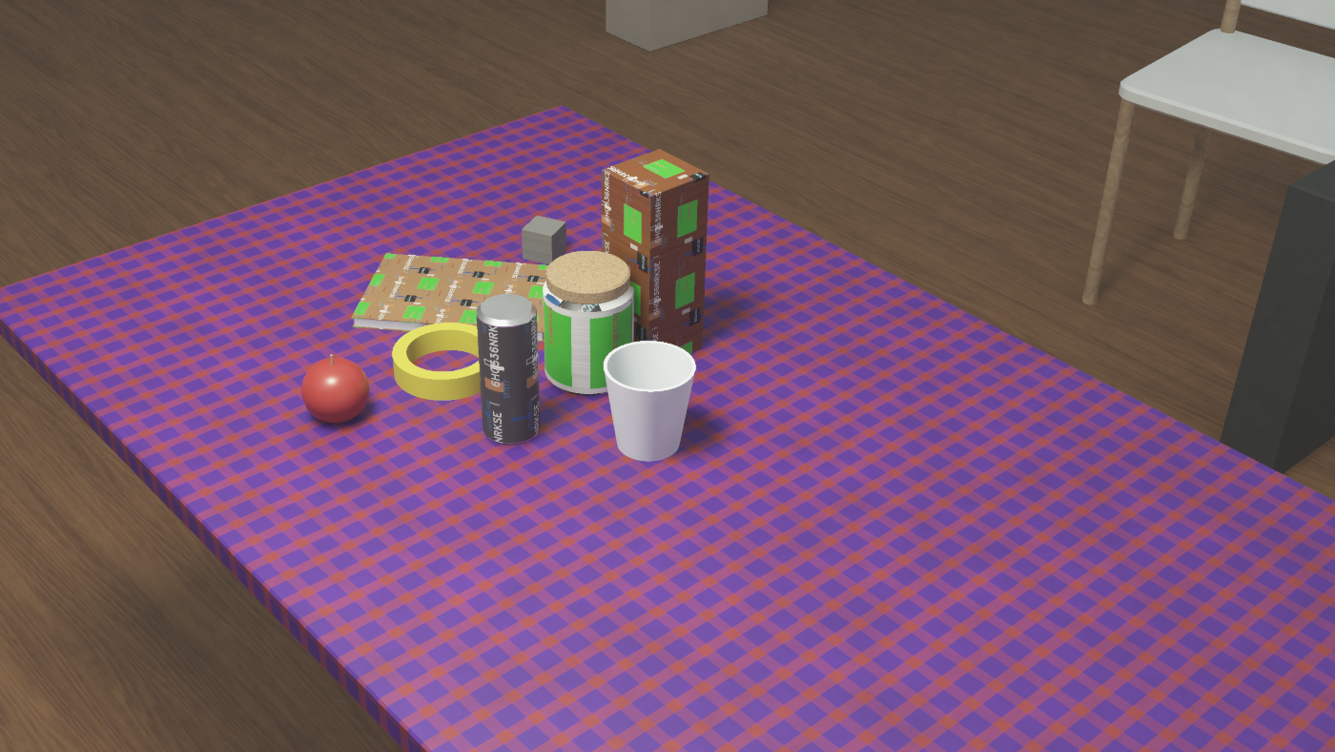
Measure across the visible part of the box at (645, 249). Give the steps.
Actual size ≈ 9.9 cm
Edges: (601, 248), (704, 252)
Apparent size = sqrt((704 - 601)^2 + (252 - 248)^2) = 103 px
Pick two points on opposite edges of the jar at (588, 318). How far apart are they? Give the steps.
Actual size ≈ 13.7 cm
Edges: (588, 251), (588, 395)
Apparent size = 395 - 251 = 144 px
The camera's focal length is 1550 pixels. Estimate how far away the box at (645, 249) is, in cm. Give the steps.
Distance from the camera = focal length * actual size / apparent size = 1550 * 9.9 / 103 = 149.0 cm
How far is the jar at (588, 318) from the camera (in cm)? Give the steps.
Distance from the camera = focal length * actual size / apparent size = 1550 * 13.7 / 144 = 147.5 cm
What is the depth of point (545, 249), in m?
1.688
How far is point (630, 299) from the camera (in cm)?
145.3
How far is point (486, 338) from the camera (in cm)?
135.5
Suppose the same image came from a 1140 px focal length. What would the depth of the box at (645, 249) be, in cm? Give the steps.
Distance from the camera = focal length * actual size / apparent size = 1140 * 9.9 / 103 = 109.6 cm
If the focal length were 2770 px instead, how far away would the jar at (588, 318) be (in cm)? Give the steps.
Distance from the camera = focal length * actual size / apparent size = 2770 * 13.7 / 144 = 263.5 cm
